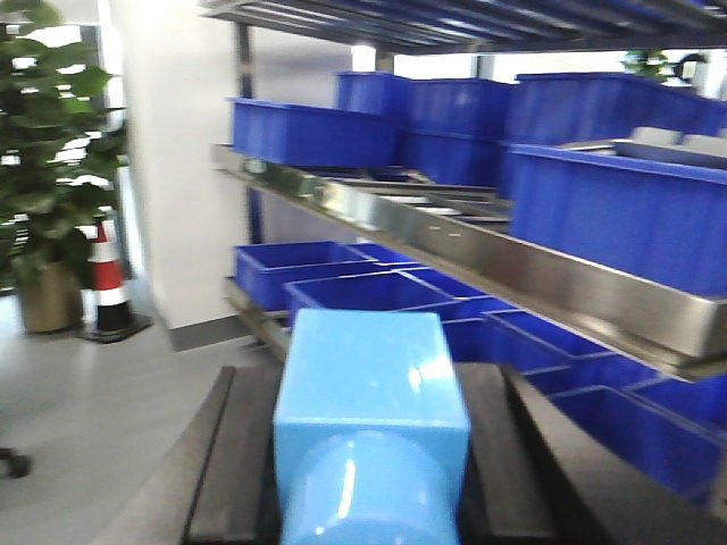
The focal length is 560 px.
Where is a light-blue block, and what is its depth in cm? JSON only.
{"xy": [373, 380], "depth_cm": 9.7}
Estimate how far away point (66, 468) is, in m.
1.897
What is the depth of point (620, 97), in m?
1.111
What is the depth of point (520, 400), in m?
0.101
